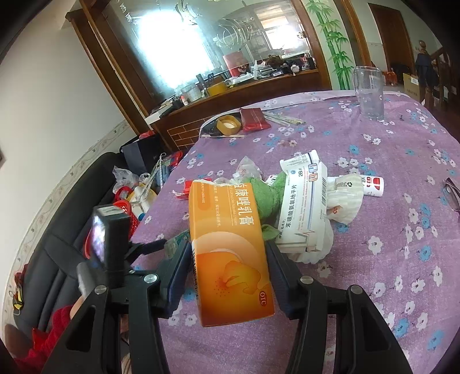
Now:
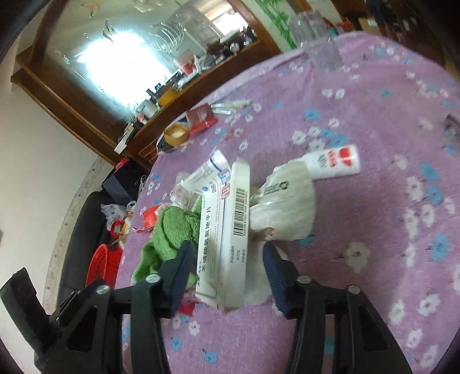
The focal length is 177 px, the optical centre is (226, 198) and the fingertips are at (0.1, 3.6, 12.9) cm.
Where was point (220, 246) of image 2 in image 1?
[309, 209]
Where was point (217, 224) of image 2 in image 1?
[305, 196]
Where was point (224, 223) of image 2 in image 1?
[313, 196]
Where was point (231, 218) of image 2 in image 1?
[320, 193]
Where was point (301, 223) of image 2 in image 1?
[354, 210]
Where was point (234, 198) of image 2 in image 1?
[321, 182]
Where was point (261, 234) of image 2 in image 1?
[329, 210]
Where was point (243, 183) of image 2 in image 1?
[324, 175]
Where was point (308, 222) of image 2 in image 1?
[356, 212]
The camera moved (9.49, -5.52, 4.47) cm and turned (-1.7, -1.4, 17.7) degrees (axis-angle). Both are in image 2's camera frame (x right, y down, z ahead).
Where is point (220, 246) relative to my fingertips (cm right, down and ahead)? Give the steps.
Match in image 1: (309, 209)
Lens distortion: too large to triangulate
Estimated depth ≈ 11.0 cm
Right of the camera = (x - centre x) * depth / focal length = (220 - 226) * 11.0 / 177 = -0.4 cm
Down from the camera = (y - centre y) * depth / focal length = (246 - 198) * 11.0 / 177 = 3.0 cm
Offset = (right, down, depth) - fingertips = (-0.4, 3.0, 11.0) - (0.1, 3.6, 12.9) = (-0.5, -0.6, -1.9) cm
Between the fingers? maybe
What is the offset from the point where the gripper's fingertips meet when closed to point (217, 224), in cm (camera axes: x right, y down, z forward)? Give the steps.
Match in image 1: (305, 196)
Lens distortion: too large to triangulate
Estimated depth ≈ 12.1 cm
Right of the camera = (x - centre x) * depth / focal length = (217 - 226) * 12.1 / 177 = -0.6 cm
Down from the camera = (y - centre y) * depth / focal length = (224 - 198) * 12.1 / 177 = 1.8 cm
Offset = (right, down, depth) - fingertips = (-0.6, 1.8, 12.1) - (0.1, 3.6, 12.9) = (-0.7, -1.8, -0.8) cm
Between the fingers? no
